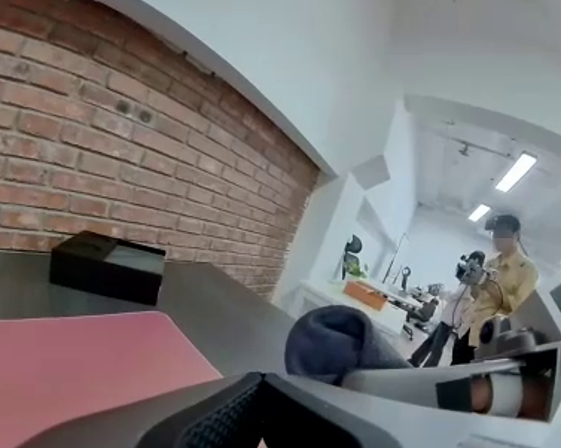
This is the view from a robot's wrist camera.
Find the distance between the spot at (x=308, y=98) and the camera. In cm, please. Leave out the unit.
93.4

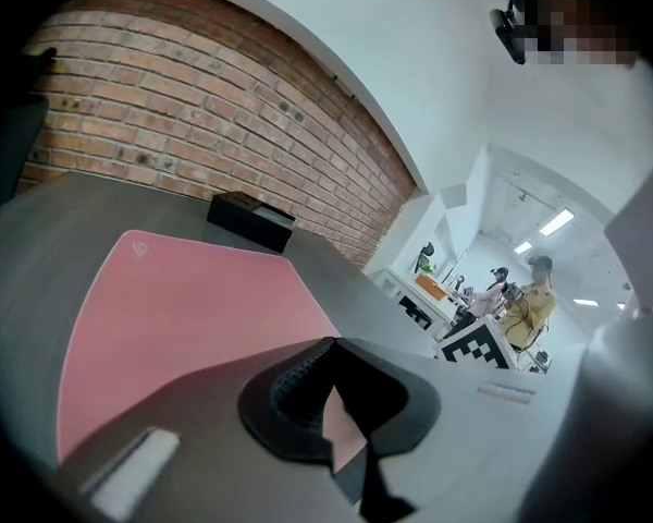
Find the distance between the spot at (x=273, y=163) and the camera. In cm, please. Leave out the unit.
58.4

